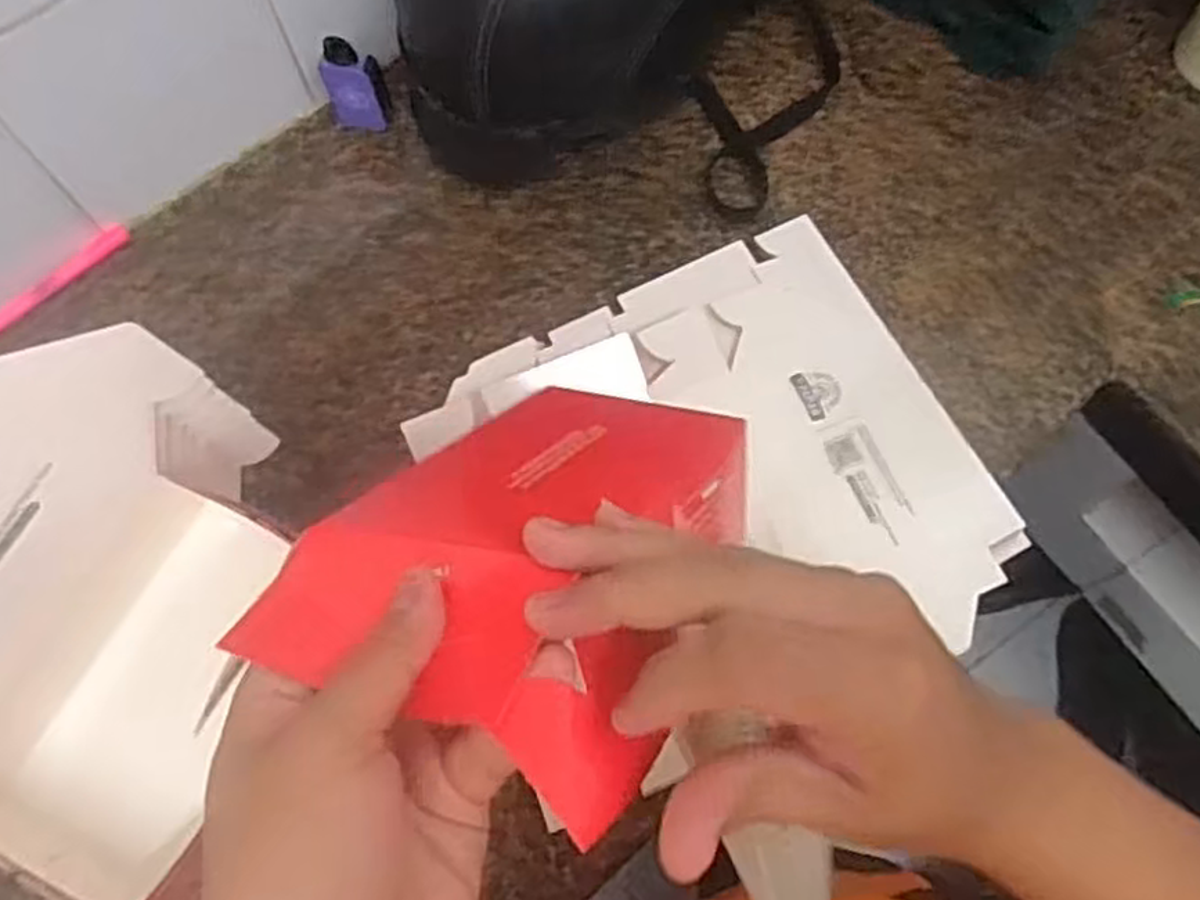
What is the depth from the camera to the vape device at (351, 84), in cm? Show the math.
Edges: (338, 36), (368, 132)
Actual size across the view ≈ 8.2 cm
Size in pixels = sqrt((368 - 338)^2 + (132 - 36)^2) = 101 px
Focal length ≈ 950 px
Depth = focal length * actual size / size in pixels = 950 * 8.2 / 101 = 77.1 cm
